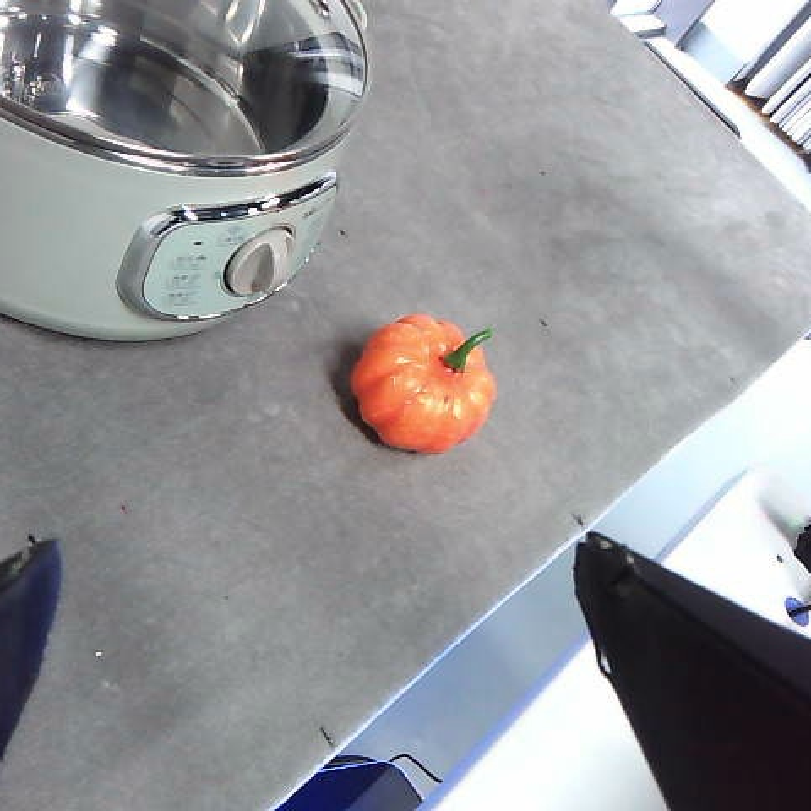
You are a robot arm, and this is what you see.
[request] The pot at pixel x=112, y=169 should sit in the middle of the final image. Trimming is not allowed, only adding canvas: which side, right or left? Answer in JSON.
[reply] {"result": "left"}
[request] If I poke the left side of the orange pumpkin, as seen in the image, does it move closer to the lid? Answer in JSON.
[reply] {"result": "no"}
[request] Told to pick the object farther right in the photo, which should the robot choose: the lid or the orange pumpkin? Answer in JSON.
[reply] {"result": "the orange pumpkin"}
